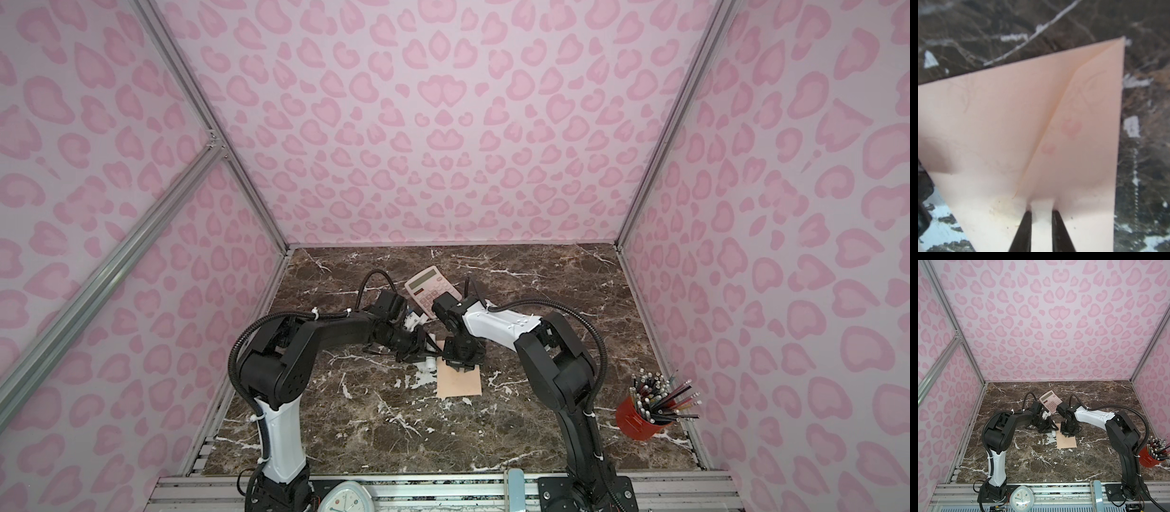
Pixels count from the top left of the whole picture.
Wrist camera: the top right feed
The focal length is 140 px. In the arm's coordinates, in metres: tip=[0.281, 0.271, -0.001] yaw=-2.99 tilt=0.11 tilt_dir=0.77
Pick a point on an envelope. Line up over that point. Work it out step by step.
Envelope: pixel (993, 130)
Where the gripper would land: (1039, 207)
Offset right in the image ~ -0.023 m
Offset up in the image ~ 0.053 m
Image right, in the arm's axes = (cos(yaw), sin(yaw)) = (cos(-2.99), sin(-2.99)) = (-0.989, -0.151)
Image up, in the arm's axes = (-sin(yaw), cos(yaw)) = (0.151, -0.989)
Move = offset right * image right + offset up * image up = -0.023 * (-0.989, -0.151) + 0.053 * (0.151, -0.989) = (0.031, -0.049) m
Goal = tip + move = (0.281, 0.271) + (0.031, -0.049) = (0.312, 0.222) m
Distance to move = sqrt(0.031**2 + (-0.049)**2) = 0.058 m
Lined up already (within 0.02 m)? 0.058 >= 0.02, so no
